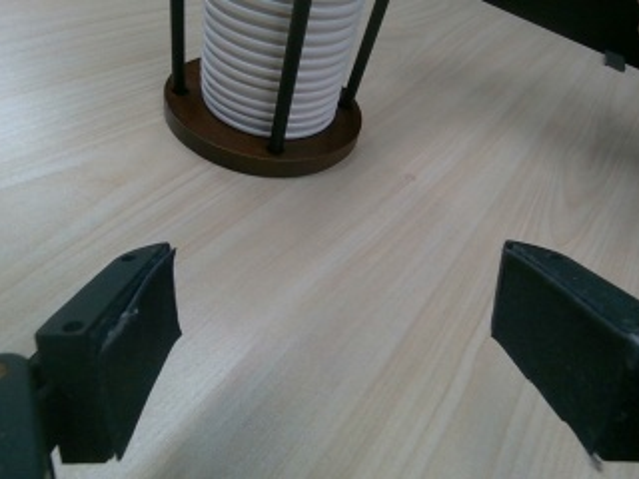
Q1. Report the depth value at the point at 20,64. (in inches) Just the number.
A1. 8.7

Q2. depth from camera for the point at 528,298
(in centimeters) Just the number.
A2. 8.8

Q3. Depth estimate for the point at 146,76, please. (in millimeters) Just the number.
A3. 242

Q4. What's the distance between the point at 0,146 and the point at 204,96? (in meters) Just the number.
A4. 0.093

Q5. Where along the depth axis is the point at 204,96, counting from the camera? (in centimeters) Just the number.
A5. 21.5

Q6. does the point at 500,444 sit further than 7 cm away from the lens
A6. Yes

